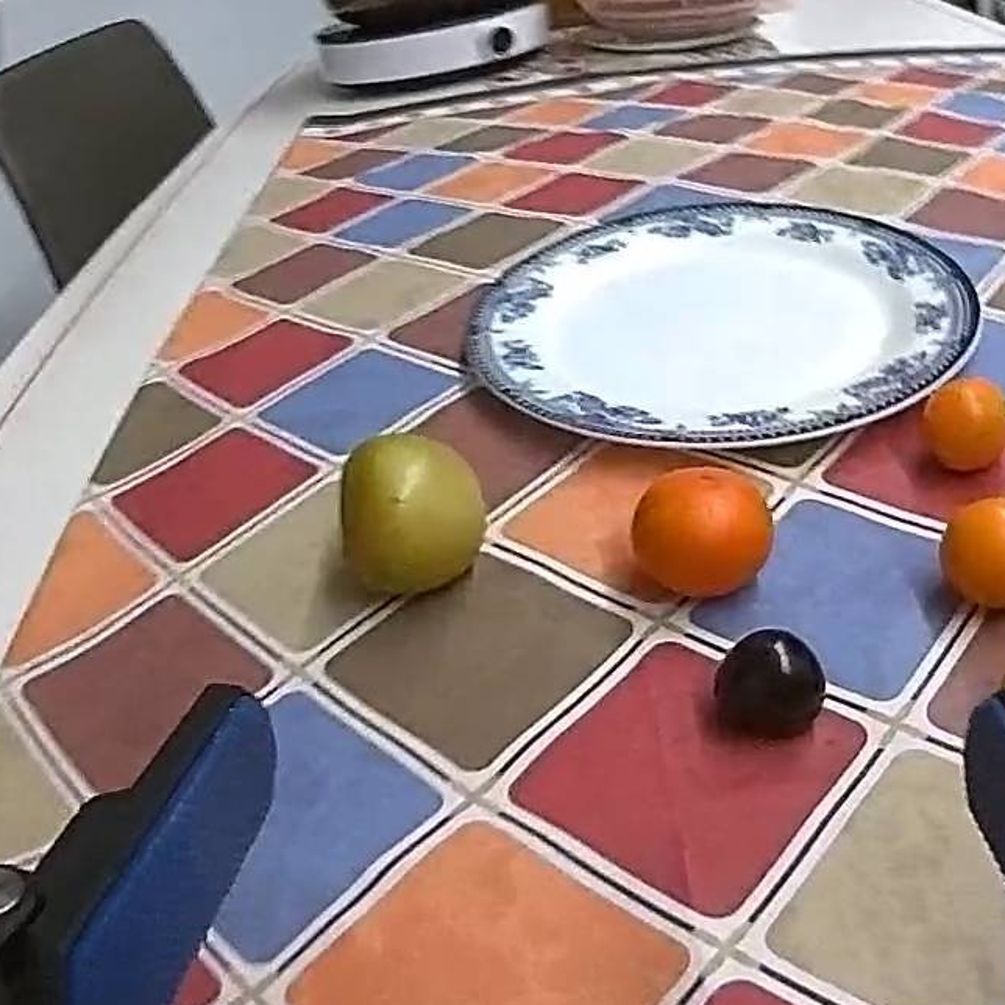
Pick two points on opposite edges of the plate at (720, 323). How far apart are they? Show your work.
True size ≈ 21.3 cm
Edges: (472, 323), (979, 323)
Size in the image = 979 − 472 = 507 px
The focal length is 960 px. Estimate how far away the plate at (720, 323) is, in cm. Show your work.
Distance from the camera = focal length × true size ÷ size in the image = 960 × 21.3 ÷ 507 = 40.3 cm
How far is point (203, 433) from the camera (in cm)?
38.8
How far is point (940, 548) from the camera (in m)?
0.259
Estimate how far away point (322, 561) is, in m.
0.309
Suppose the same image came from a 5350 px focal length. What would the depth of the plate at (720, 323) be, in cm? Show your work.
Distance from the camera = focal length × true size ÷ size in the image = 5350 × 21.3 ÷ 507 = 224.8 cm
